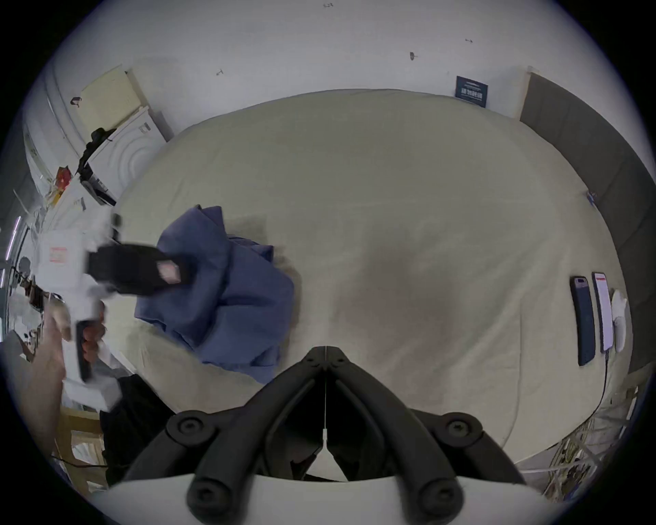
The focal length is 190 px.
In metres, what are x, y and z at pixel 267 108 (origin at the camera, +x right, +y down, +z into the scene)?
(-0.262, -0.664, 0.638)

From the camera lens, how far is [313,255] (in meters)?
0.234

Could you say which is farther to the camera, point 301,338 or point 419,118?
point 419,118

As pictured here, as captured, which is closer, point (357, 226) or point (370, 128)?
point (357, 226)

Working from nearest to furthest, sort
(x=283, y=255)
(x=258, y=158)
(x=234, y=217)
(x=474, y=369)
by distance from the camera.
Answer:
(x=474, y=369), (x=283, y=255), (x=234, y=217), (x=258, y=158)

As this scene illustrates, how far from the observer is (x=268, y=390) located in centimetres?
6.4

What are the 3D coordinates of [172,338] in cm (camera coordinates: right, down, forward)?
(-23.0, 11.2, 21.1)

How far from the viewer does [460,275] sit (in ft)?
0.635

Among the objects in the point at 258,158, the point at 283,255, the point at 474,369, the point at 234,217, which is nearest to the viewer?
the point at 474,369

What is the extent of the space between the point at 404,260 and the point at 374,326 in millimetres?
83

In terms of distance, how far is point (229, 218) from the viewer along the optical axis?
29.1 cm

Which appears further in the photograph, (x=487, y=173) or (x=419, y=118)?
(x=419, y=118)

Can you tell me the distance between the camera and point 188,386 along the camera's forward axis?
17.9 cm

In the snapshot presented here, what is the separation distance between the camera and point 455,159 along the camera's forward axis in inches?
11.40

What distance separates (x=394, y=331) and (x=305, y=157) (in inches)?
13.28

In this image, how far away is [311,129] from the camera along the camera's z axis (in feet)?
1.352

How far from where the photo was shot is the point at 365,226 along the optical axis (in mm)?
242

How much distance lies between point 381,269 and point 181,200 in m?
0.459

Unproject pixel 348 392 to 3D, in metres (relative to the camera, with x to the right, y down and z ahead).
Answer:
(0.008, 0.052, 0.066)

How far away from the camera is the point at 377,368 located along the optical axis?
16.6 centimetres

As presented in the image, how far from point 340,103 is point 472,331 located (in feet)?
2.369

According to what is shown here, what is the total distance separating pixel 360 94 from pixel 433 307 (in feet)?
2.688

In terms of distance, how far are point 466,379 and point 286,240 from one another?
0.270 metres
